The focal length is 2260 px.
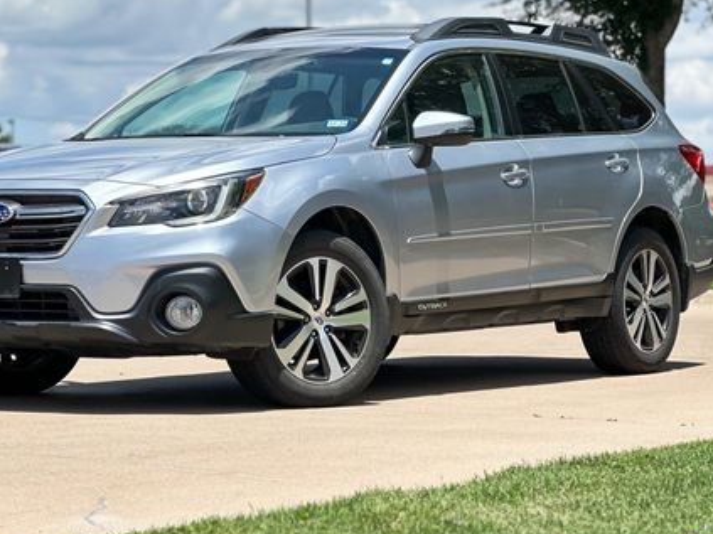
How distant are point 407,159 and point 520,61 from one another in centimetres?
152

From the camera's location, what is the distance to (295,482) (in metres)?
8.03

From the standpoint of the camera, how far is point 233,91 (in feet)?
38.1

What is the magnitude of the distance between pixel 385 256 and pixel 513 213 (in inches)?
46.0

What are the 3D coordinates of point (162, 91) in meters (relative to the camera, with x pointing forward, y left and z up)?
(12.05, 1.04, 0.94)

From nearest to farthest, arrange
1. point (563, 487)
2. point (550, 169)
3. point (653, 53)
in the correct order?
point (563, 487)
point (550, 169)
point (653, 53)

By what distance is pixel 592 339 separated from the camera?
1300 centimetres

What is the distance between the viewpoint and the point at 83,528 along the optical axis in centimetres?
697

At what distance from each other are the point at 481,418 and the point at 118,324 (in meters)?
1.73

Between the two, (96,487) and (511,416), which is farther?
(511,416)

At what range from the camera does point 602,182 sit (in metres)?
12.7

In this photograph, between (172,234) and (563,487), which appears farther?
(172,234)

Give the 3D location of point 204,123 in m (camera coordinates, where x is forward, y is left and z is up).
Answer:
(11.37, 0.77, 0.72)

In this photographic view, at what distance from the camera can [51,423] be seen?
33.1ft

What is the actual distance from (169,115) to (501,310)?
6.66 feet

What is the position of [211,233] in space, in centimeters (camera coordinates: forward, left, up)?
(1016, 65, 15)

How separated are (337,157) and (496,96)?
5.39ft

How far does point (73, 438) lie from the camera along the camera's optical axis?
30.9 feet

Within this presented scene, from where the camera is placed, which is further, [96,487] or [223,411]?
[223,411]

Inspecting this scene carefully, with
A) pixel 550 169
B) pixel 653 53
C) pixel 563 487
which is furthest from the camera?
pixel 653 53

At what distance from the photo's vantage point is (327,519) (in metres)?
6.57

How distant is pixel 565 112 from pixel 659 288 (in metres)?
1.22

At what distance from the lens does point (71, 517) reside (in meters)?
7.21
